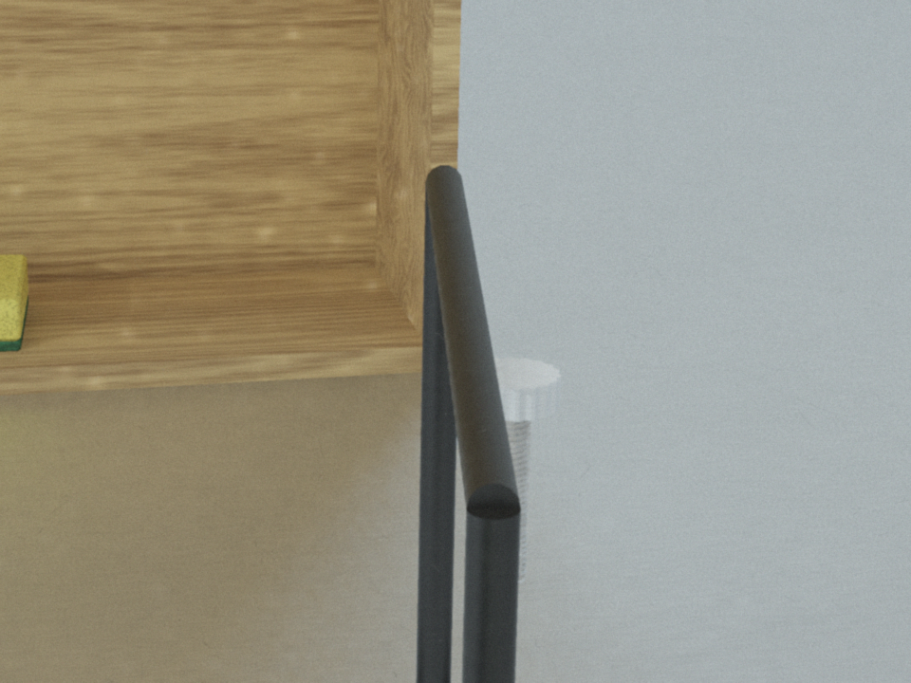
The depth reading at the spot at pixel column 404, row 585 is one hundred sixteen centimetres.
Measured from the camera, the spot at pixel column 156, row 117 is one hundred fifty-one centimetres away.
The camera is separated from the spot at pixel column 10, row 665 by one hundred seven centimetres.
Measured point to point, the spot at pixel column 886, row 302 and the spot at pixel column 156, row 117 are forty-seven centimetres apart.
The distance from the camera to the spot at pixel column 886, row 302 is one hundred fifty-seven centimetres.
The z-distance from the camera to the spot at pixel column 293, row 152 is one hundred fifty-three centimetres.
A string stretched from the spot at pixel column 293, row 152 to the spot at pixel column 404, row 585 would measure forty-five centimetres.
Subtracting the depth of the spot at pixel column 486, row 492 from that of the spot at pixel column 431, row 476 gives thirty-three centimetres.
